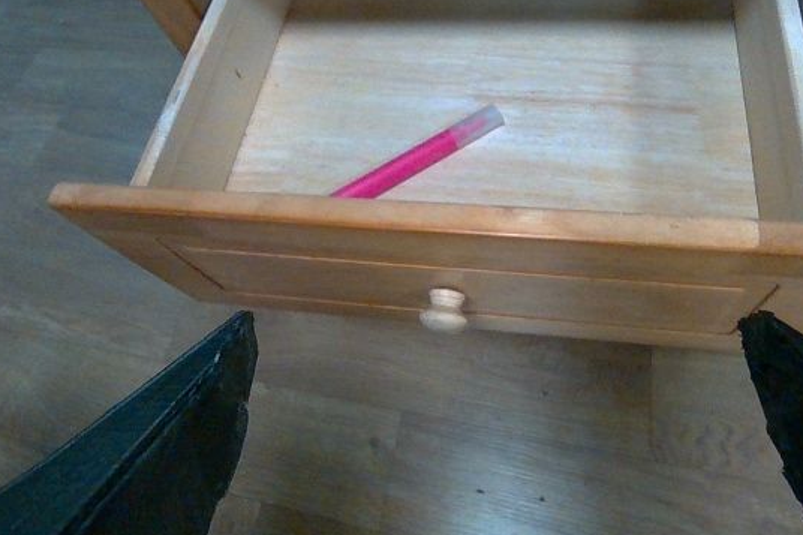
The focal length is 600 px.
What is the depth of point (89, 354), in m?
0.691
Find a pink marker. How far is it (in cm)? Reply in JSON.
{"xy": [451, 140], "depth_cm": 37.9}
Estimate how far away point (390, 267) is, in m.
0.283
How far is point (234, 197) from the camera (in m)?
0.264
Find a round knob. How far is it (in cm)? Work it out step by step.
Location: (445, 319)
Endpoints: (443, 288), (443, 331)
Apparent size = 331 - 288 = 43 px
Actual size ≈ 2.1 cm
Distance = focal length · actual size / apparent size = 600 · 2.1 / 43 = 29.3 cm
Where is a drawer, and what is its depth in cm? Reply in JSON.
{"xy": [647, 201], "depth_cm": 34.8}
